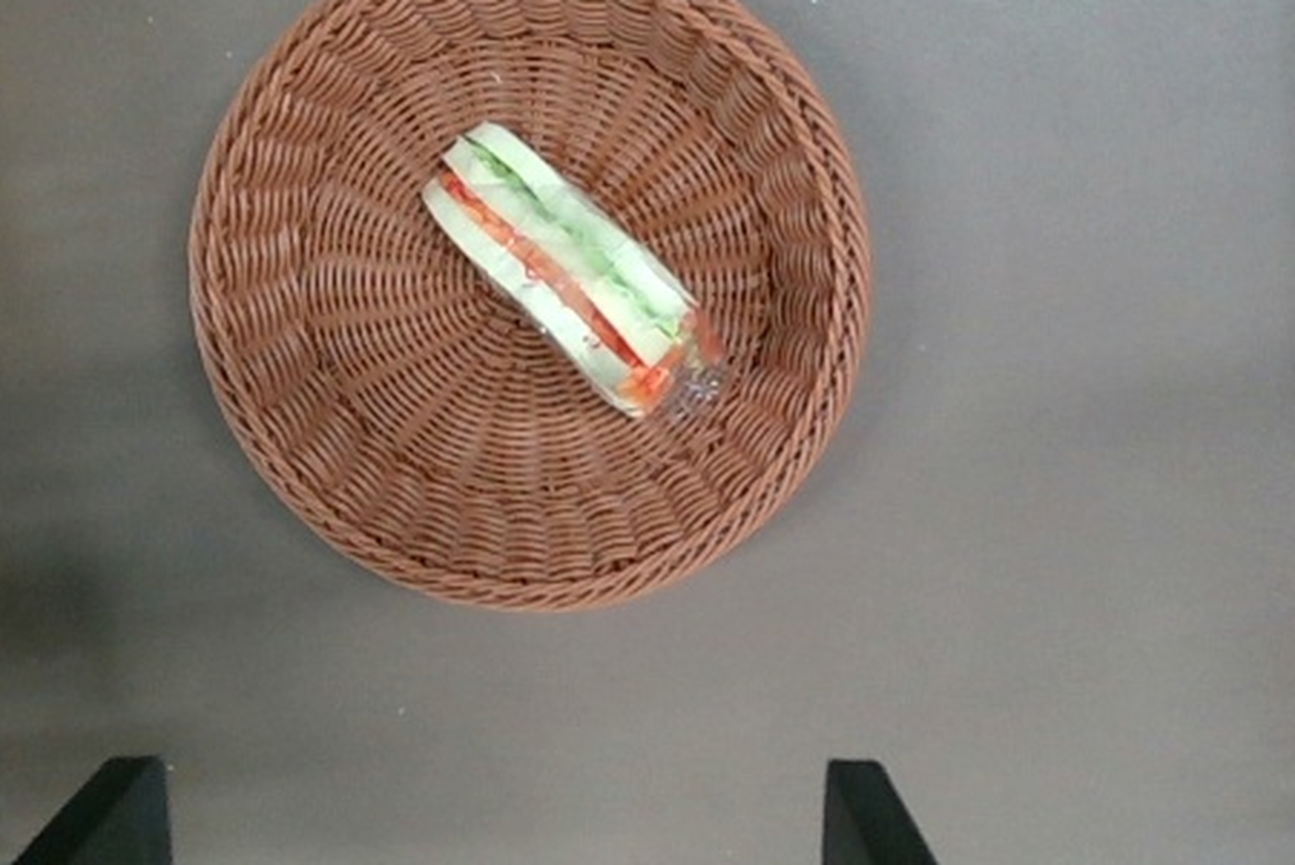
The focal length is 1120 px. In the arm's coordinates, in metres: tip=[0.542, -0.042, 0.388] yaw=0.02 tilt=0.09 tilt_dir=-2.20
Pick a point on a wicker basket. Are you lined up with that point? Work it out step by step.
Wicker basket: pixel (391, 398)
Where the gripper would land: (589, 385)
Error right in the picture ≈ -0.100 m
Error up in the picture ≈ -0.024 m
Picture right, in the arm's axes = (cos(yaw), sin(yaw)) = (cos(0.02), sin(0.02)) = (1.000, 0.020)
Picture up, in the arm's axes = (-sin(yaw), cos(yaw)) = (-0.020, 1.000)
Move = error right · picture right + error up · picture up = -0.100 · (1.000, 0.020) + (-0.024) · (-0.020, 1.000) = (-0.100, -0.026) m
New position = tip + move = (0.542, -0.042) + (-0.100, -0.026) = (0.442, -0.068) m
Length of the move = √((-0.100)² + (-0.026)²) = 0.103 m
Lined up (within 0.02 m)? 0.103 ≥ 0.02, so no
